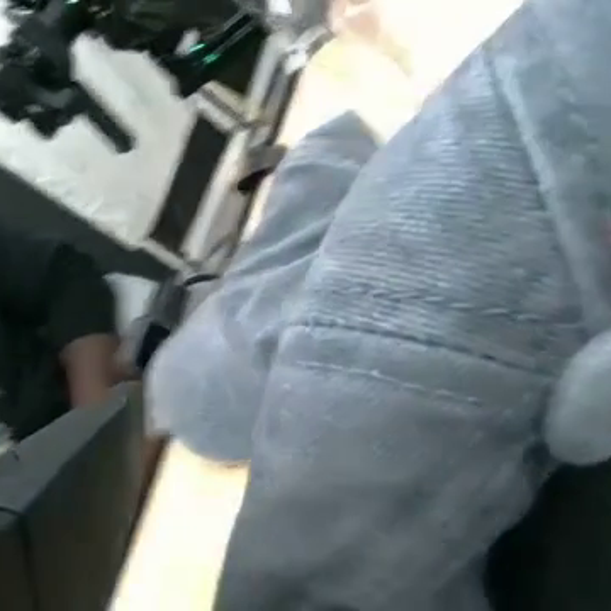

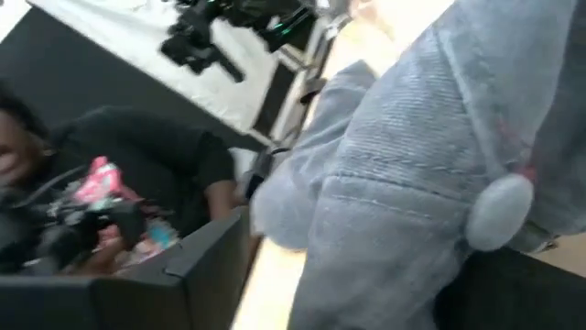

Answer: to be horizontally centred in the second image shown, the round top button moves left.
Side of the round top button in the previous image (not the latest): right.
